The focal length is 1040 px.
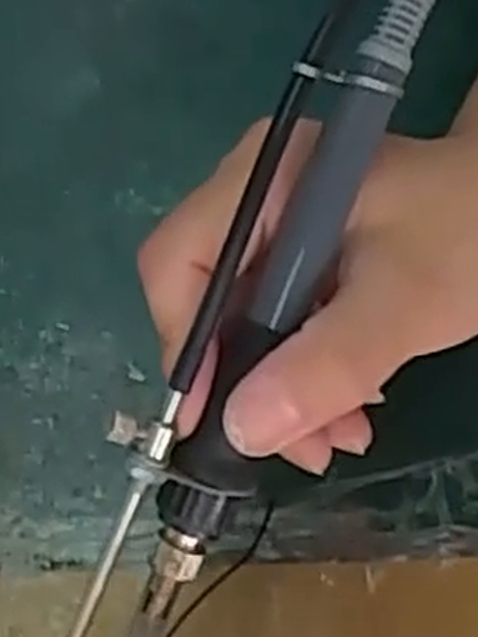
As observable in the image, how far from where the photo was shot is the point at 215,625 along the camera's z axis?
0.305 meters

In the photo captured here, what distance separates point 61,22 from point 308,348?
0.642ft

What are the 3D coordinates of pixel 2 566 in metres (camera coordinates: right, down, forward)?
(-0.072, 0.075, 0.310)

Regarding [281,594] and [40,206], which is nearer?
[281,594]

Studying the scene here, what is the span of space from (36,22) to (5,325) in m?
0.114

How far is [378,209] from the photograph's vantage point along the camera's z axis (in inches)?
9.84

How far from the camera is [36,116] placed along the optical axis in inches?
14.24

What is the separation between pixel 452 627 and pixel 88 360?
136 mm

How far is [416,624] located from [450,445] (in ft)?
0.182

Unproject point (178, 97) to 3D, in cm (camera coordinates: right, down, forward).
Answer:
(-2.2, -7.8, 36.8)

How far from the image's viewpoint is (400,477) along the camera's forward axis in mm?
327

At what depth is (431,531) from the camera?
0.322m

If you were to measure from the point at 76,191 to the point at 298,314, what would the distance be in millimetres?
138

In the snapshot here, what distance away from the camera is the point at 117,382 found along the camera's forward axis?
1.099 feet

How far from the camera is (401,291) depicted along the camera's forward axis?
9.48 inches

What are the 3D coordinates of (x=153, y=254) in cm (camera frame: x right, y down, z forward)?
(-2.0, -1.5, 24.4)

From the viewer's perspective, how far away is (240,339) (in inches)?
9.56

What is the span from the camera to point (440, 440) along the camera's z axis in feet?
1.087

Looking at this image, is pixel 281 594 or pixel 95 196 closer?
pixel 281 594

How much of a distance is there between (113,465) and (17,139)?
11.9 cm
